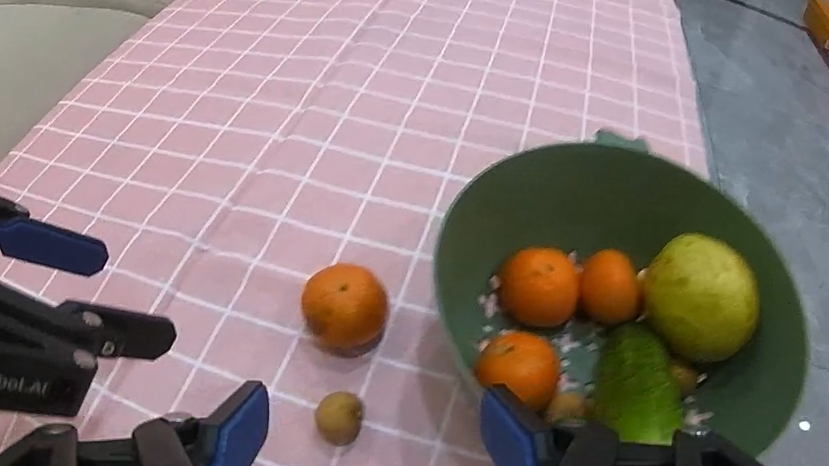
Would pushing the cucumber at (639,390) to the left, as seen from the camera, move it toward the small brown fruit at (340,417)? yes
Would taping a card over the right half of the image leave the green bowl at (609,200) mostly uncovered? no
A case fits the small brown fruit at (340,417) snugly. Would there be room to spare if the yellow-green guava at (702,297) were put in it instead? no
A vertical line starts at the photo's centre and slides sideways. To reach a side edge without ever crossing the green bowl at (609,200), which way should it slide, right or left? left
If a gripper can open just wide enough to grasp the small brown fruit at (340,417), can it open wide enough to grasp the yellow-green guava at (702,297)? no
